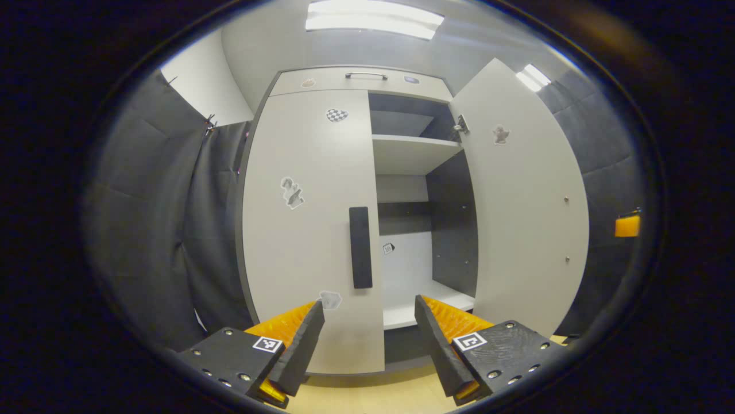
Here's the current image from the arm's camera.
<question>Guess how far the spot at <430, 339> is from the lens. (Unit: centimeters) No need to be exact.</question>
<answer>About 8 centimeters from the camera.</answer>
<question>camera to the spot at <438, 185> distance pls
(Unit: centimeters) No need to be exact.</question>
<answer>Estimated at 59 centimeters.</answer>
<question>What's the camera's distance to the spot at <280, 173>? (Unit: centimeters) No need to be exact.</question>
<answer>About 33 centimeters from the camera.</answer>
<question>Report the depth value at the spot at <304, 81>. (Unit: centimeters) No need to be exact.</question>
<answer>Around 38 centimeters.</answer>
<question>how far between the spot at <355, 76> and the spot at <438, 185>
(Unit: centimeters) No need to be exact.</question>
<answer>Roughly 48 centimeters in a straight line.</answer>
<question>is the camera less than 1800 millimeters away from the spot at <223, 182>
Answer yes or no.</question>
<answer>yes</answer>
